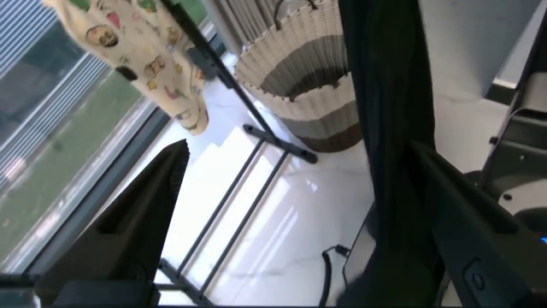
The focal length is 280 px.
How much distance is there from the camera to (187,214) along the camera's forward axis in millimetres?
1282

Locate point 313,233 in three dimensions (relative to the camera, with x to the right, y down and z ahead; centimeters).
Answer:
(16.8, 28.6, 106.1)

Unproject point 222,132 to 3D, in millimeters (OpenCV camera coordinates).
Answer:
(-237, -131, 1414)

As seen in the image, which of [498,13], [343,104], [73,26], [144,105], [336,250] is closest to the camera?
[73,26]

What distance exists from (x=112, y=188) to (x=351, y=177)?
4.011 feet

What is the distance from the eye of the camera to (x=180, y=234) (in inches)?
49.12

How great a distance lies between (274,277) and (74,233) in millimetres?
1080

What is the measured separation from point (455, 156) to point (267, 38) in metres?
0.787

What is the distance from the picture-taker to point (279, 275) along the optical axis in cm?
103.6

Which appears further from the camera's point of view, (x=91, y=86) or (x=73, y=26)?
(x=91, y=86)

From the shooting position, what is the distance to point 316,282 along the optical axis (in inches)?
38.59

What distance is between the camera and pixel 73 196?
4.671ft

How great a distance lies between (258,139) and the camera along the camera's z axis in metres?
1.316

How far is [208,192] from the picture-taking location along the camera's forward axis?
1.293m

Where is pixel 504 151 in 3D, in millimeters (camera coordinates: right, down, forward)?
(272, -8, 316)

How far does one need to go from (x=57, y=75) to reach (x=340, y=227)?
131.0 cm

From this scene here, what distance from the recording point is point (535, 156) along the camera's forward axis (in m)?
0.305

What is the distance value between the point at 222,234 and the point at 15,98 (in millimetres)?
981

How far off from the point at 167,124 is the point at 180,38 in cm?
90.9

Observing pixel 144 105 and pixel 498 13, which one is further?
pixel 144 105

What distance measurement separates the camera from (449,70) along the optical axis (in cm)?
113.1

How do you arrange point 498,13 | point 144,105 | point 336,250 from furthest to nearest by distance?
point 144,105 > point 498,13 > point 336,250
